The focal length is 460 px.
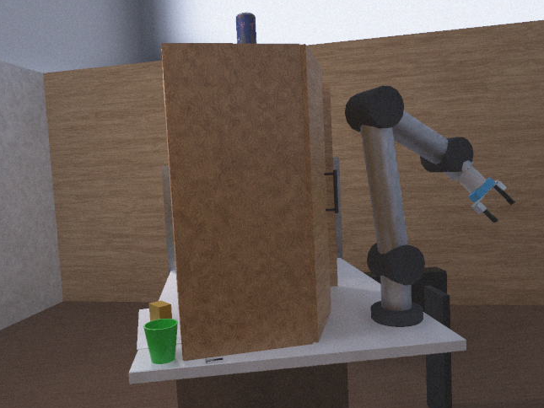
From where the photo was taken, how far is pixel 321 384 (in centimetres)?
216.9

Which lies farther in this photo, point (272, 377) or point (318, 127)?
point (272, 377)

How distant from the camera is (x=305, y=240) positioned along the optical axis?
1.086m

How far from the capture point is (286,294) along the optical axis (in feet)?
3.554

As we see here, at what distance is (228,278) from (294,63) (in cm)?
51.4

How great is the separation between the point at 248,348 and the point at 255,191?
36.6 centimetres

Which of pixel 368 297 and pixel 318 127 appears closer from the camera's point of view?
pixel 318 127

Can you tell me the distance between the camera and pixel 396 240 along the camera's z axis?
1199 millimetres

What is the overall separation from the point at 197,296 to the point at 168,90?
1.509 feet

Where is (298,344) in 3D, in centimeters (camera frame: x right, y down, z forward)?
(6.4, 33.5, 109.8)

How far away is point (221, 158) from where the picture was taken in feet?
3.380

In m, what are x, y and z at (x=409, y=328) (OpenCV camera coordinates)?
(0.352, 0.318, 1.182)

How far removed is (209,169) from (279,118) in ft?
0.653

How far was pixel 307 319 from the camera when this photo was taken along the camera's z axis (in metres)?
1.099

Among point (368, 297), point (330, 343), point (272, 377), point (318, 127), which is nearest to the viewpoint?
point (330, 343)

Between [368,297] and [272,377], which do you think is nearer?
[368,297]

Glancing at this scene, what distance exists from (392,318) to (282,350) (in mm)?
315

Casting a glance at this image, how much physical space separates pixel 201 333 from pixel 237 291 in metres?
0.124

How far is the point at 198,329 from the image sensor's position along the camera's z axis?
3.418ft

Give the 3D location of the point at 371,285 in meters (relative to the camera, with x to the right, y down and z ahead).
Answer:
(0.350, 0.286, 1.623)

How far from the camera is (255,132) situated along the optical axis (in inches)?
41.11

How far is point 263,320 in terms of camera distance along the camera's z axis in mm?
1075

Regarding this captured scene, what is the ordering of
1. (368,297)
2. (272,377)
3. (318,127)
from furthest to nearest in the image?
(272,377) → (368,297) → (318,127)
